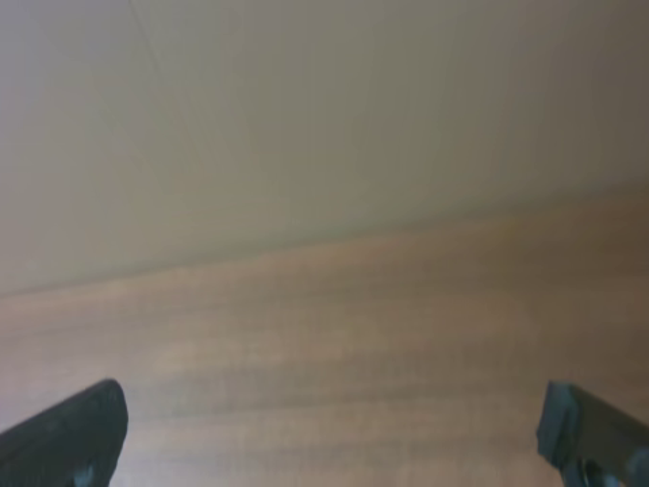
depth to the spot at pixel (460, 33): 0.42m
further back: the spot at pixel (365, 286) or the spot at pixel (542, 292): the spot at pixel (365, 286)
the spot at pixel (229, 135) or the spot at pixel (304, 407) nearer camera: the spot at pixel (304, 407)
